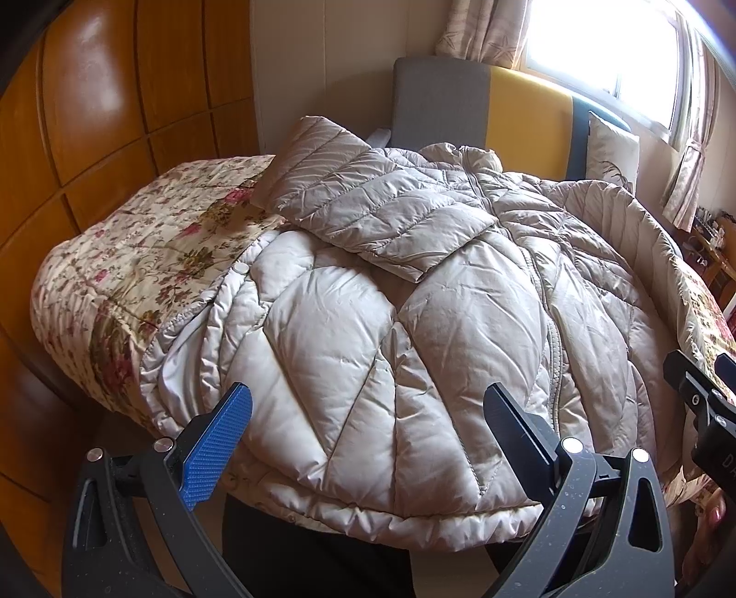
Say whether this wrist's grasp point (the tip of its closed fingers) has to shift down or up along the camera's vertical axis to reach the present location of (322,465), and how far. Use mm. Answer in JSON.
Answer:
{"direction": "down", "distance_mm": 41}

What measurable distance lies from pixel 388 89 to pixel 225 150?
827 millimetres

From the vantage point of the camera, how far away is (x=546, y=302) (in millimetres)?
177

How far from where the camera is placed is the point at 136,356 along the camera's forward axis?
20.0 centimetres

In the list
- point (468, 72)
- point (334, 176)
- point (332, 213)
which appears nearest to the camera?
point (332, 213)

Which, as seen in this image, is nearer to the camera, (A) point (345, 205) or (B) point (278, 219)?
(A) point (345, 205)

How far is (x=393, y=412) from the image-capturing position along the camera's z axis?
132 millimetres

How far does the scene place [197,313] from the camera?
177mm

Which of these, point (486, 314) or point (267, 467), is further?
point (486, 314)

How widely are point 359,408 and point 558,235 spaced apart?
10.37 inches

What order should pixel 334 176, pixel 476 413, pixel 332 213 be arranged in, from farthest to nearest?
1. pixel 334 176
2. pixel 332 213
3. pixel 476 413

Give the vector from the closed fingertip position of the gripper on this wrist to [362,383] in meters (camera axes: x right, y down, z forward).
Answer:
(-0.003, 0.007, 0.019)

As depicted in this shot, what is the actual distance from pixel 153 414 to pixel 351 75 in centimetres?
148.3

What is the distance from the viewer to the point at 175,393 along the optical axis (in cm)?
14.7

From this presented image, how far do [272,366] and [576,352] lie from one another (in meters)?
0.19

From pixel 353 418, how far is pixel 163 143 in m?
1.13

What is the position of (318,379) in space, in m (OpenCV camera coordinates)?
(-0.026, 0.039, 0.146)

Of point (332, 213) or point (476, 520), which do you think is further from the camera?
point (332, 213)

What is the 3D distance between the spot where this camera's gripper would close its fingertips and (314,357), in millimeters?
37

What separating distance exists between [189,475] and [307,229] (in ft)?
0.76

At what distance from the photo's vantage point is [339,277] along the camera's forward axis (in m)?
0.21

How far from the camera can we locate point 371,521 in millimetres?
97

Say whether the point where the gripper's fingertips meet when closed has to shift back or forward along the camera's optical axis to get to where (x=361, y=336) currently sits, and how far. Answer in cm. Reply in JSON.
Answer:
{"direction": "forward", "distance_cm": 3.4}

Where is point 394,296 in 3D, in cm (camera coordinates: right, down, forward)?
(1.9, -0.6, 19.8)

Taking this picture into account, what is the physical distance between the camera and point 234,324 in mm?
172

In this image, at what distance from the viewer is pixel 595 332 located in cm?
15.7

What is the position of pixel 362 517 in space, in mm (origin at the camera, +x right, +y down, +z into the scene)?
(-2, 93, 100)
